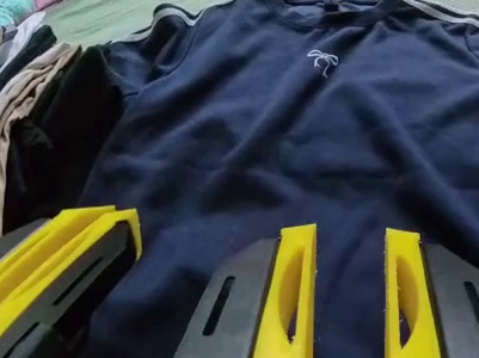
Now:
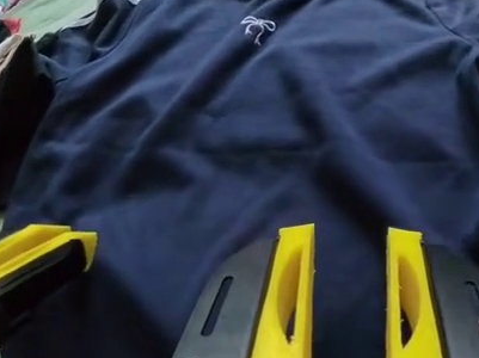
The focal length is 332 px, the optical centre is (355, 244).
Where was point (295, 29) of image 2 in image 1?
[358, 64]
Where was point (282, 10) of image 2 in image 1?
[342, 45]
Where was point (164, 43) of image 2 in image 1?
[231, 67]
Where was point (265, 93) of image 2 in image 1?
[341, 124]
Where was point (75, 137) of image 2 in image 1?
[152, 153]
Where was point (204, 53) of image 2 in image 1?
[275, 81]
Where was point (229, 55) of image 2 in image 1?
[302, 86]
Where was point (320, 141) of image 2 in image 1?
[400, 170]
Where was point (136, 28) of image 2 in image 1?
[197, 49]
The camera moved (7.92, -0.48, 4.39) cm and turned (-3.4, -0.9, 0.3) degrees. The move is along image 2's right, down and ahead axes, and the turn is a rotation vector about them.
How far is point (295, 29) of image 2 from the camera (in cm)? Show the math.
Match in image 1: (358, 64)
Lens distortion: too large to triangulate
Depth ≈ 34.7 cm
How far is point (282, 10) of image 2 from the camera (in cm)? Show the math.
Match in image 1: (342, 45)
Lens distortion: too large to triangulate
Depth ≈ 35.7 cm
